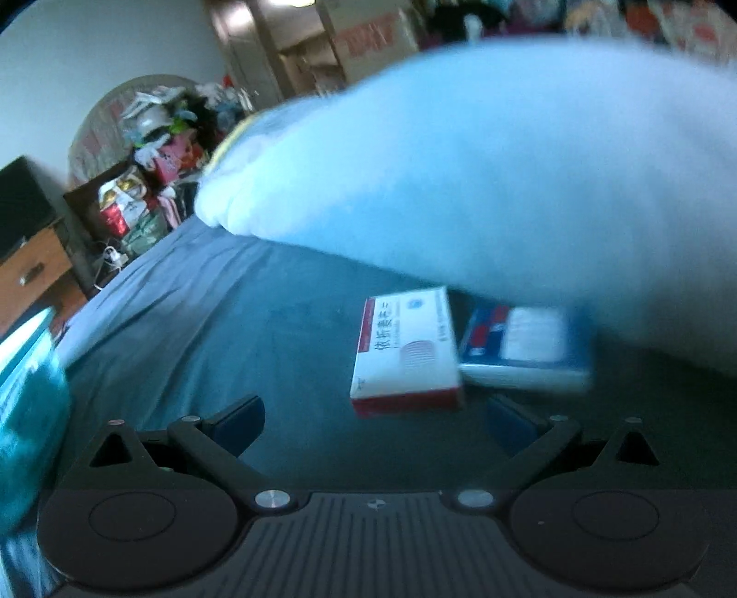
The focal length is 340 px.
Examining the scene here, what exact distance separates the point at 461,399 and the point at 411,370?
3.0 centimetres

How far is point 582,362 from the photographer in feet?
0.484

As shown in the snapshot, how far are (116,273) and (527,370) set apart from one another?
1.584 m

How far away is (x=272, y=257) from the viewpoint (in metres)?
0.413

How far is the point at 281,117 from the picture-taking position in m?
0.745

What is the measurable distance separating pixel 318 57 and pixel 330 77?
439mm

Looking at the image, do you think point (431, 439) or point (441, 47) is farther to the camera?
point (441, 47)

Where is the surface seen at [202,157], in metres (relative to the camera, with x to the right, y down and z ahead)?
(-1.013, -0.903, 1.665)

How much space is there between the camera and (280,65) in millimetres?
2272

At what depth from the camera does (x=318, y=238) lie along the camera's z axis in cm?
37.2

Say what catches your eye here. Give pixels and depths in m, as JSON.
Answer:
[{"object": "red-and-white box", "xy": [408, 352], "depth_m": 0.188}, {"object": "folded white duvet", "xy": [484, 161], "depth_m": 0.210}, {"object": "blue sheet", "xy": [240, 322], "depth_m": 0.306}, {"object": "blue-and-white box", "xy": [525, 350], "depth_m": 0.163}]

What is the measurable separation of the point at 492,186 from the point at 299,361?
17.8 centimetres

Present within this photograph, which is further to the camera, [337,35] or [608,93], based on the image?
[337,35]

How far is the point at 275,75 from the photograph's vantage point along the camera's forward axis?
216.8 centimetres

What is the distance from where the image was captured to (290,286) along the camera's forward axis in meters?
0.332

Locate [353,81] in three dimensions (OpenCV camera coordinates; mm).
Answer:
(-110, -1058, 1319)

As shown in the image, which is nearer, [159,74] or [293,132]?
[293,132]

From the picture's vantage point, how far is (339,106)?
0.329m
